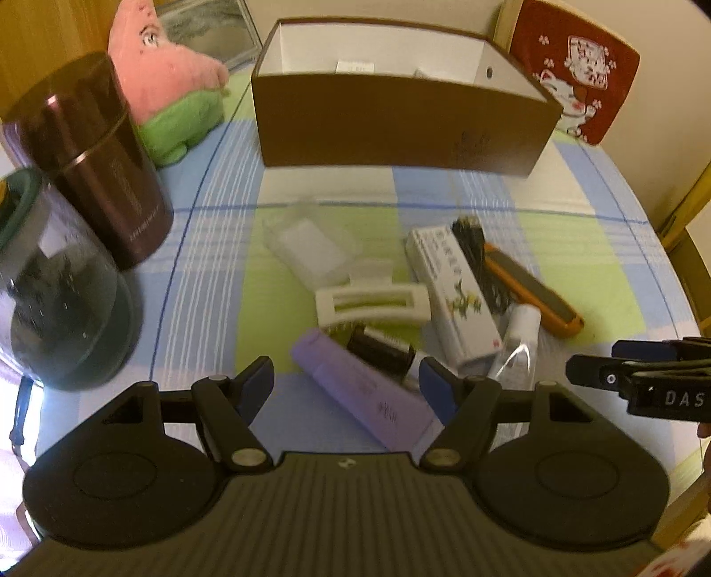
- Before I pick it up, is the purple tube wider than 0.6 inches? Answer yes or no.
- Yes
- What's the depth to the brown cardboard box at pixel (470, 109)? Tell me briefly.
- 11.4 inches from the camera.
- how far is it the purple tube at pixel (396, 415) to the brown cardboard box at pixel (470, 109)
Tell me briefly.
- Straight line: 11.6 inches.
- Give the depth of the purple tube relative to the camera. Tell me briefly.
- 8.4 inches.
